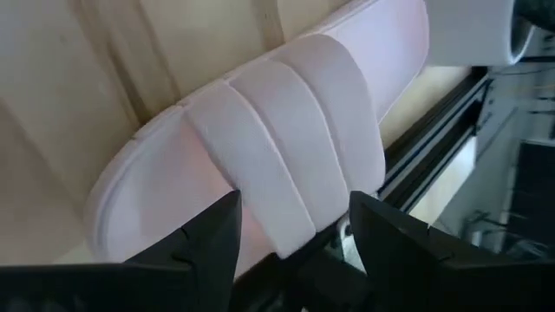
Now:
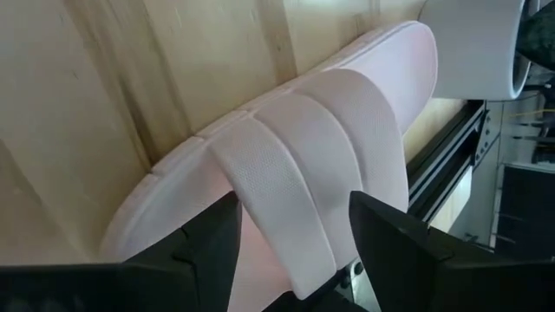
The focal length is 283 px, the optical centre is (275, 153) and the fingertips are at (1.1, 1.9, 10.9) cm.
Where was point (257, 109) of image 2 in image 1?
[232, 77]
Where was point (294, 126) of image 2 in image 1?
[268, 94]
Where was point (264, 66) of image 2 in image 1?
[250, 33]
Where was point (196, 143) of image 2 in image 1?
[175, 110]
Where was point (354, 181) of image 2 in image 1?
[327, 151]
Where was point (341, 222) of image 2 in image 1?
[317, 189]
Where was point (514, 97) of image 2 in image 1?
[514, 63]
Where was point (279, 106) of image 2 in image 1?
[256, 73]
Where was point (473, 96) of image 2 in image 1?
[471, 62]
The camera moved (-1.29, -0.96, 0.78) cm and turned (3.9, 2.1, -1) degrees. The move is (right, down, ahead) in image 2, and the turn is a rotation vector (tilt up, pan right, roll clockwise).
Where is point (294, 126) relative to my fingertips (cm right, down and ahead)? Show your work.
In image 1: (268, 94)
Lens distortion: small
Corrected for the turn = (268, 94) rotated by (-3.9, -2.1, 1) degrees = (259, 114)
Shift in x = 259 − 294 = -35 px
Pixels from centre = 259 − 275 = -16 px
Depth = (focal length × move right − pixels from centre × move ahead) / shift = (283 × (-1.29) − (-16) × 0.78) / (-35) = (-365.07 − (-12.48)) / (-35) = -352.59 / (-35) = 10.1 cm
Right of the camera = (x − centre x) × depth / focal length = (294 − 275) × 10.1 / 283 = 0.7 cm
Down from the camera = (y − centre y) × depth / focal length = (126 − 153) × 10.1 / 283 = -1.0 cm
Offset = (right, down, depth) − fingertips = (0.7, -1.0, 10.1) − (1.1, 1.9, 10.9) = (-0.4, -2.9, -0.8) cm
Between the fingers? no
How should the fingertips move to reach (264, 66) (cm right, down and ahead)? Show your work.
In image 1: (250, 33)
Lens distortion: small
Corrected for the turn = (250, 33) rotated by (-3.9, -2.1, 1) degrees = (242, 54)
Shift in x = 242 − 264 = -22 px
Pixels from centre = 242 − 275 = -33 px
Depth = (focal length × move right − pixels from centre × move ahead) / shift = (283 × (-1.29) − (-33) × 0.78) / (-22) = (-365.07 − (-25.74)) / (-22) = -339.33 / (-22) = 15.4 cm
Right of the camera = (x − centre x) × depth / focal length = (264 − 275) × 15.4 / 283 = -0.6 cm
Down from the camera = (y − centre y) × depth / focal length = (66 − 153) × 15.4 / 283 = -4.7 cm
Offset = (right, down, depth) − fingertips = (-0.6, -4.7, 15.4) − (1.1, 1.9, 10.9) = (-1.7, -6.6, 4.5) cm
Between the fingers? no
